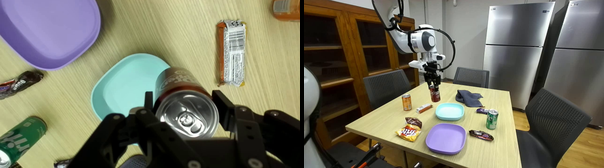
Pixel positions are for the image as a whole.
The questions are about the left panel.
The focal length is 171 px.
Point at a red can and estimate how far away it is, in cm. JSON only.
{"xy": [186, 102], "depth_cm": 14.4}
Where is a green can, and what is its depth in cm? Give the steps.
Location: (23, 137)
Edges: (8, 130), (28, 150)
Apparent size = √((28 - 8)² + (150 - 130)²) = 28 px
Actual size ≈ 5.4 cm
Distance = focal length × actual size / apparent size = 171 × 5.4 / 28 = 33.0 cm
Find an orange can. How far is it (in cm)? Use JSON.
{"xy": [288, 10], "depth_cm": 25.1}
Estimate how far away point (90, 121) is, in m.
0.399
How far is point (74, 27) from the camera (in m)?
0.321
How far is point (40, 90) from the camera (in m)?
0.376
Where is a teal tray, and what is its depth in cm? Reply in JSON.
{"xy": [126, 86], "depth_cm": 35.6}
